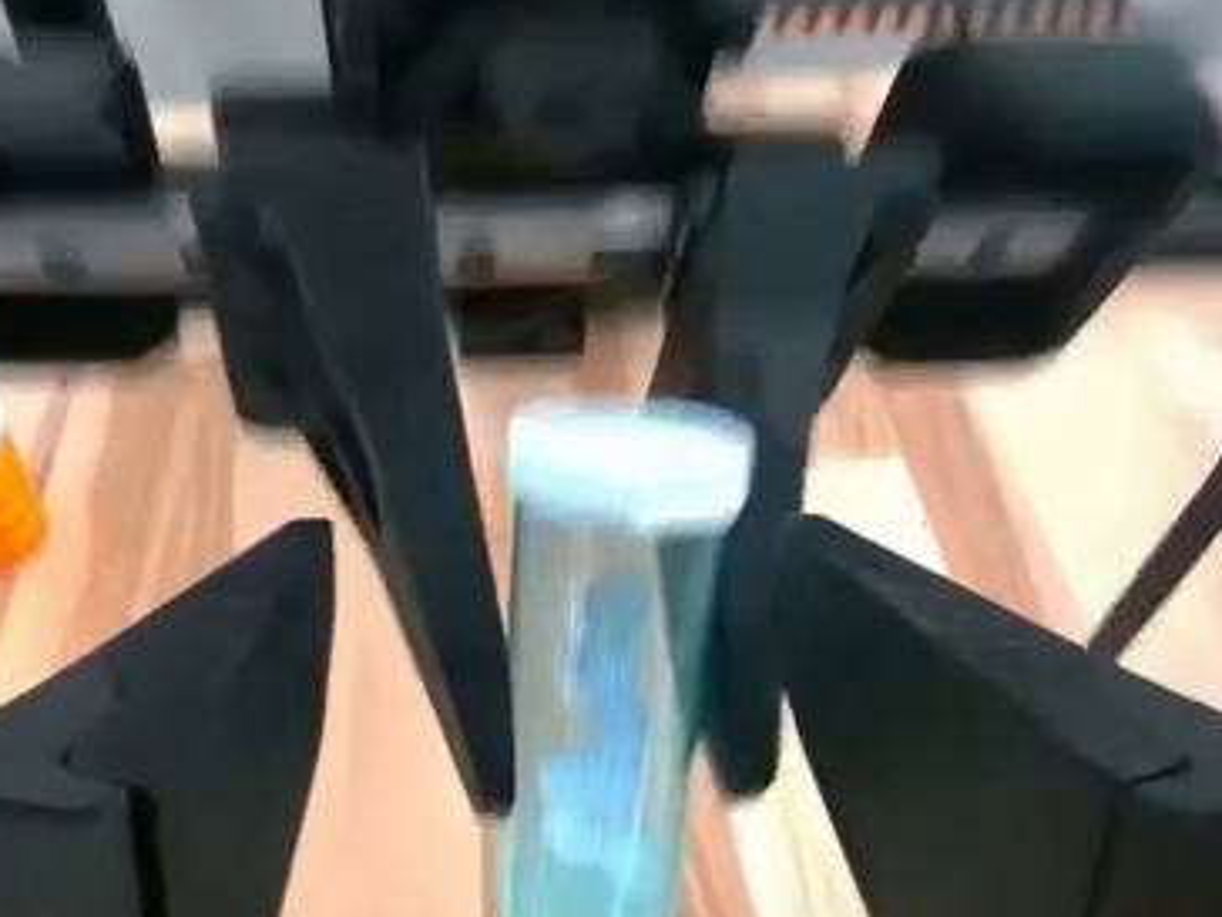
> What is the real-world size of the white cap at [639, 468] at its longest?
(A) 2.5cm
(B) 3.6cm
(A) 2.5cm
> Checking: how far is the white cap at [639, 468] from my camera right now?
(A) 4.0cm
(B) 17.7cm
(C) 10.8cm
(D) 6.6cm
(C) 10.8cm
